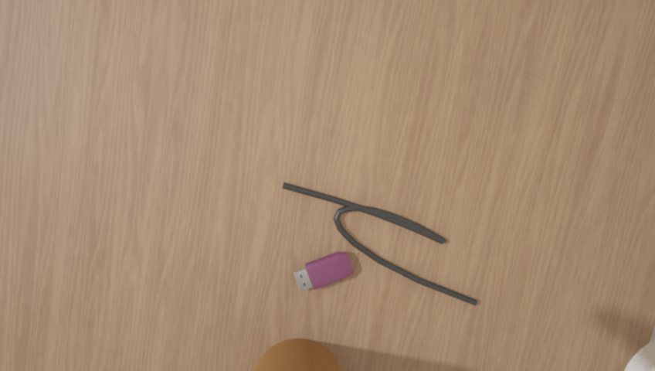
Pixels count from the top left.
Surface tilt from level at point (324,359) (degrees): 82°
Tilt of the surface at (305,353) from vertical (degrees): 8°
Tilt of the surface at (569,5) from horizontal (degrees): 0°
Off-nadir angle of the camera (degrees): 9°
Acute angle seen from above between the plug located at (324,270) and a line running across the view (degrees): 20°
